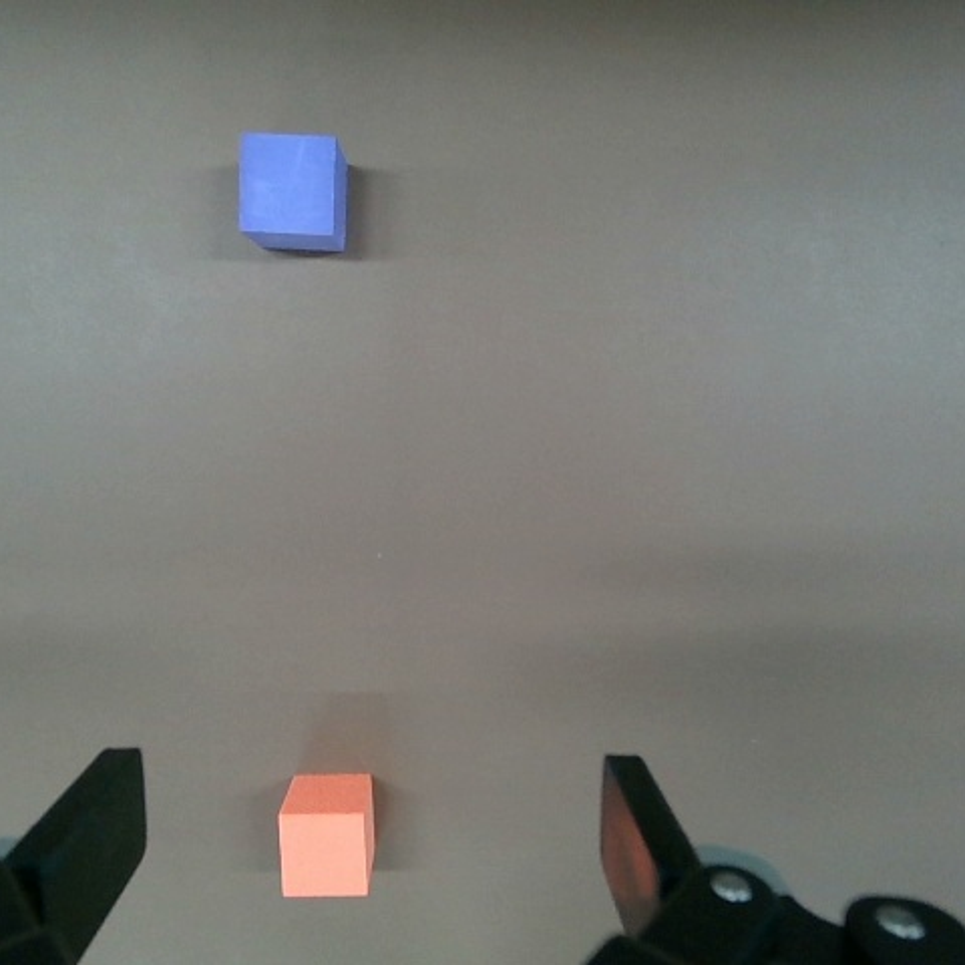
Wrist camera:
From the end effector fingertips to the orange cube near (328,835) it is 42.3cm.
The axial distance from the jaws to the purple cube near (294,191) is 33.9cm.
To reach the purple cube near (294,191), the hand has to go left.
Pointing the TCP at the purple cube near (294,191) means moving it in the image up.
